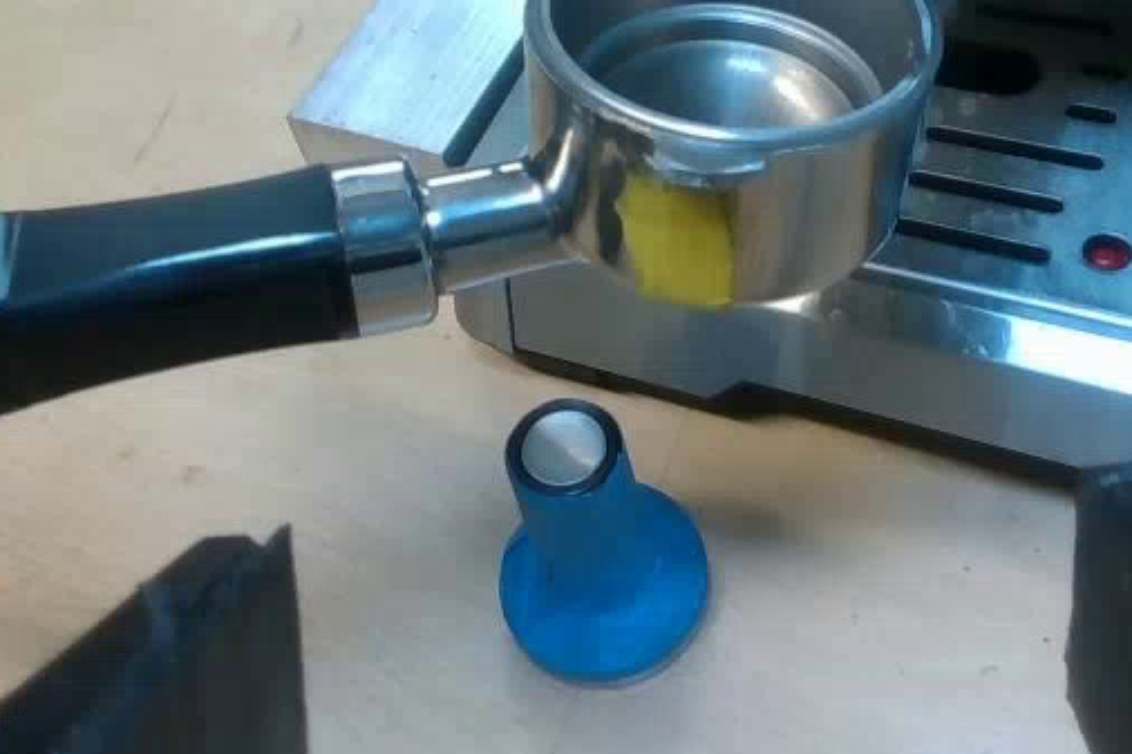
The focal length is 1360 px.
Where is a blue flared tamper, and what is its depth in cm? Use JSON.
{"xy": [591, 571], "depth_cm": 30.1}
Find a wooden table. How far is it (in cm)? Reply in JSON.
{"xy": [144, 1], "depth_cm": 50.2}
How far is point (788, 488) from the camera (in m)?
0.35
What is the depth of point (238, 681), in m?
0.09
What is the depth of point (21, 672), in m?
0.34
